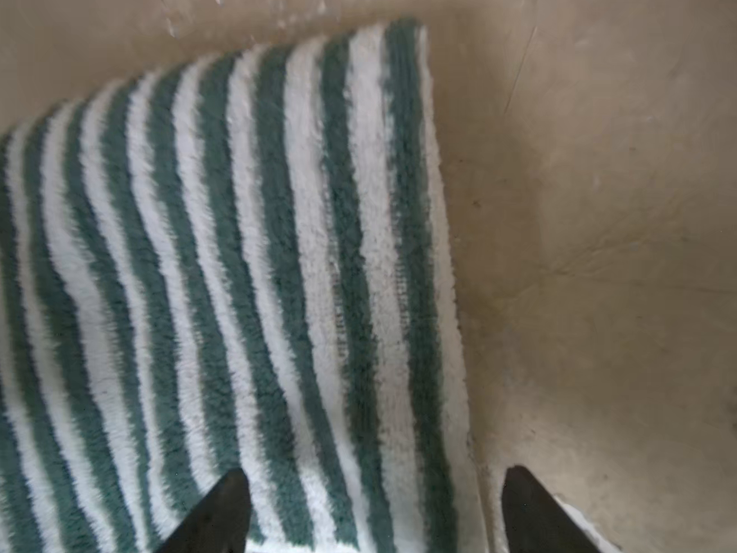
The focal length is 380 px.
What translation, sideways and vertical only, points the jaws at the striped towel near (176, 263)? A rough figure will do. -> Translate 2 inches left and 2 inches up.
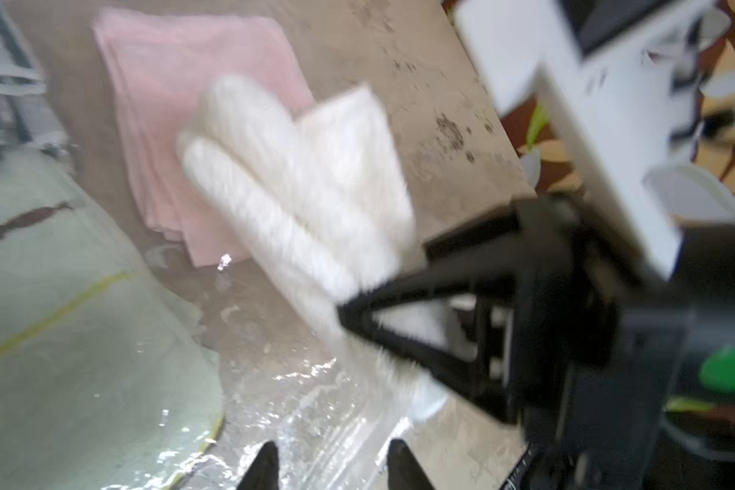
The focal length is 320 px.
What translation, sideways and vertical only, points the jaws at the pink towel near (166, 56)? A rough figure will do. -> Translate 5 inches left and 5 inches up.
